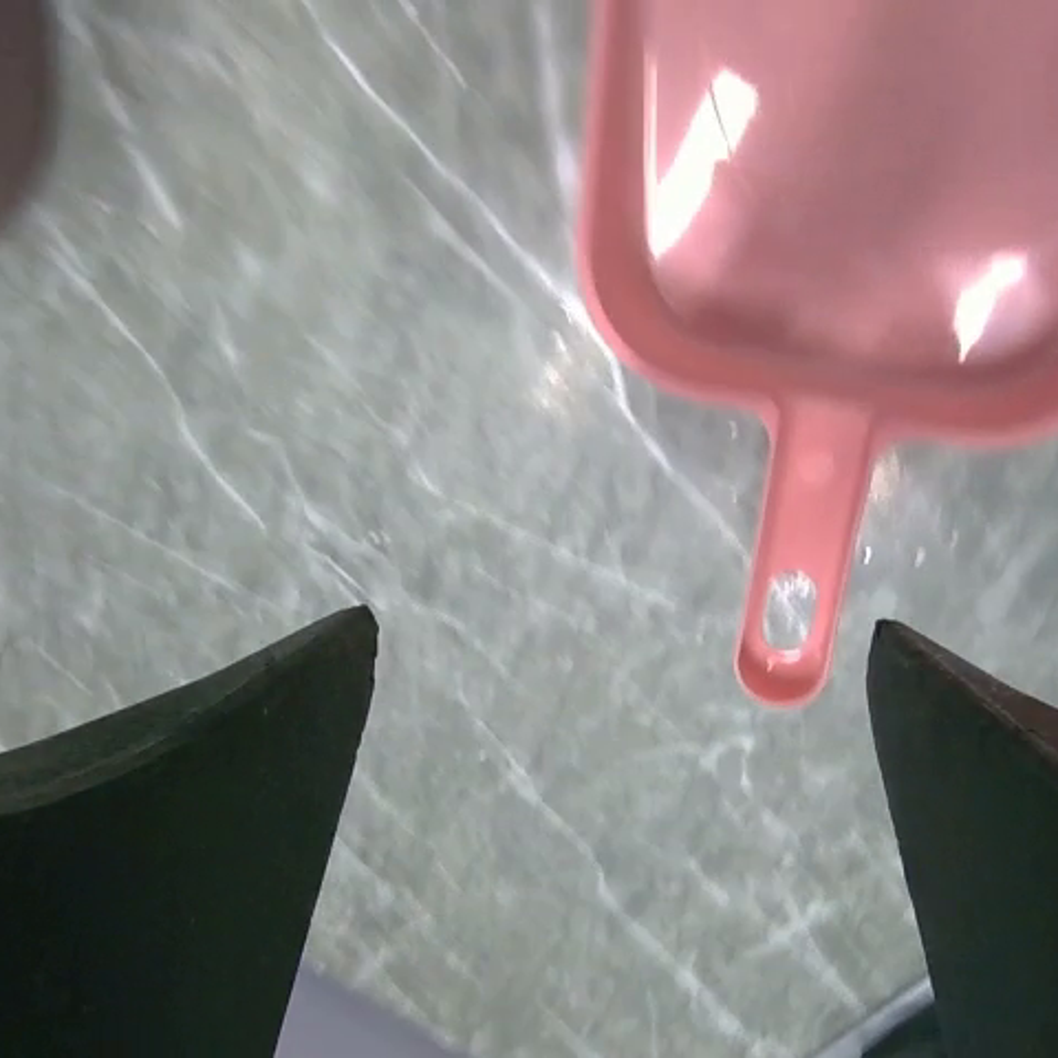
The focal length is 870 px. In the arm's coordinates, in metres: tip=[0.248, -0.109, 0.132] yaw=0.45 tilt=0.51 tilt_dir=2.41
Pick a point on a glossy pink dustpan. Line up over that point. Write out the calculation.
Glossy pink dustpan: pixel (900, 201)
Spot straight below the gripper: (722, 436)
Gap right in the picture ≈ 0.043 m
Gap up in the picture ≈ 0.067 m
Picture right, in the arm's axes = (cos(yaw), sin(yaw)) = (cos(0.45), sin(0.45)) = (0.900, 0.435)
Picture up, in the arm's axes = (-sin(yaw), cos(yaw)) = (-0.435, 0.900)
Move = gap right × picture right + gap up × picture up = 0.043 × (0.900, 0.435) + 0.067 × (-0.435, 0.900) = (0.010, 0.079) m
Target = tip + move = (0.248, -0.109) + (0.010, 0.079) = (0.258, -0.030) m
Length of the move = √(0.010² + 0.079²) = 0.080 m
Already lined up (within 0.02 m)? 0.080 ≥ 0.02, so no
